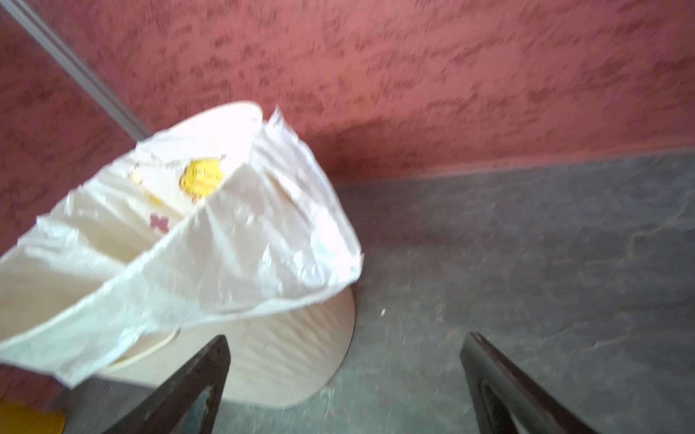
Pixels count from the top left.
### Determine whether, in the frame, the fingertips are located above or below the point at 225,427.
above

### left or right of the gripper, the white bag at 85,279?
left

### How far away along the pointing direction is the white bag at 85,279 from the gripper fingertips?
11.9 centimeters

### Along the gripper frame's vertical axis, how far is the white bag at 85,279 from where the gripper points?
7.1 centimeters down

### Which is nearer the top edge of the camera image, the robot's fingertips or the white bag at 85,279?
the white bag at 85,279

